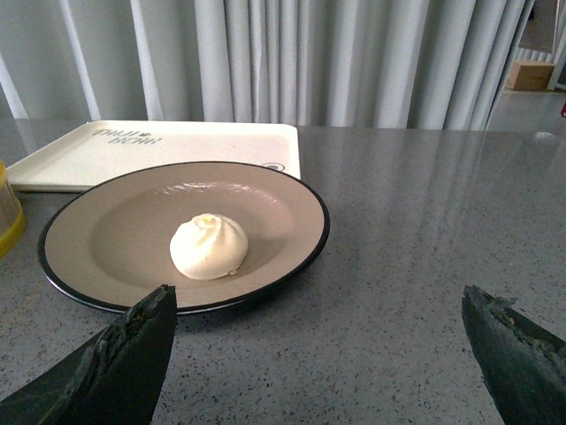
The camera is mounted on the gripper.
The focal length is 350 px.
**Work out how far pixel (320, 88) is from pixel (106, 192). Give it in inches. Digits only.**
19.3

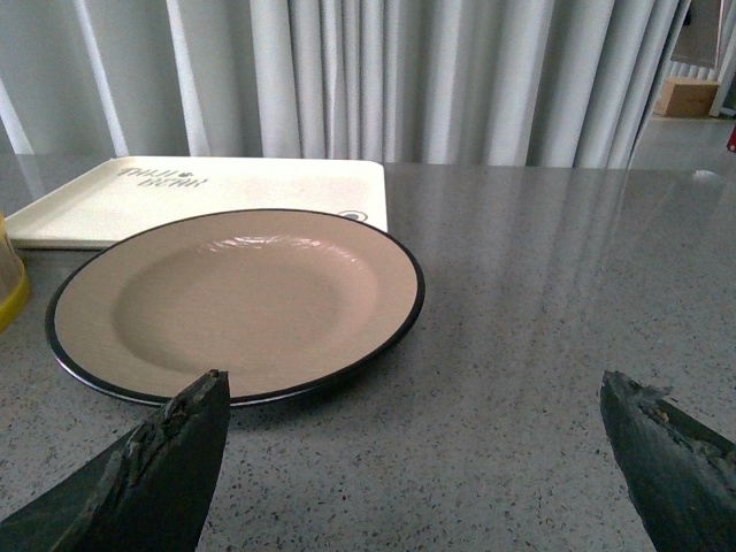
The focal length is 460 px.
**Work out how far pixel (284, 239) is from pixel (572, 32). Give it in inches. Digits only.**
20.8

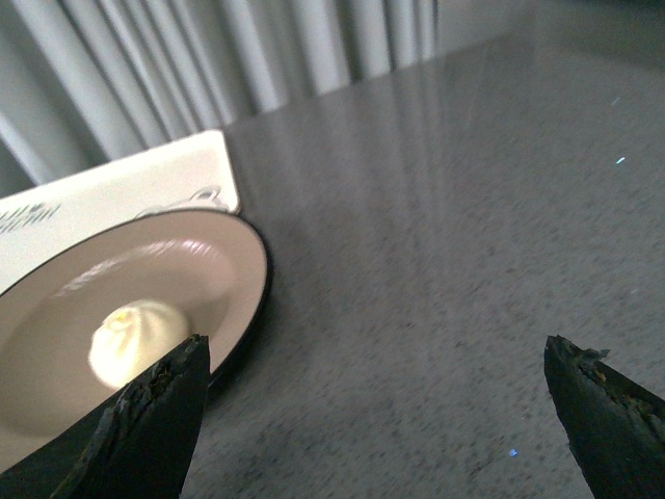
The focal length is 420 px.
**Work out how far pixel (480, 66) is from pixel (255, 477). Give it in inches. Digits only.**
25.2

